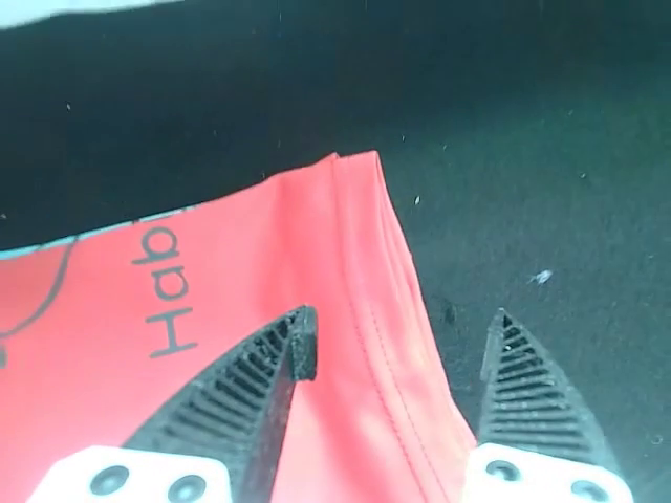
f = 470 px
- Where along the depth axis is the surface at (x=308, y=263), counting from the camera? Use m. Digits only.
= 0.172
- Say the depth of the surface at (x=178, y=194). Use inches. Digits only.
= 8.7
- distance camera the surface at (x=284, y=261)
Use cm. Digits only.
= 17.9
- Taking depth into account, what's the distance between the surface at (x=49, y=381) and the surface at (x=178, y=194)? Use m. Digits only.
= 0.094
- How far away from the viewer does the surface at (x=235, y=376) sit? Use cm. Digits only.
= 10.1
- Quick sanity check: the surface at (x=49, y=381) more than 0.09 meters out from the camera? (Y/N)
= Y.
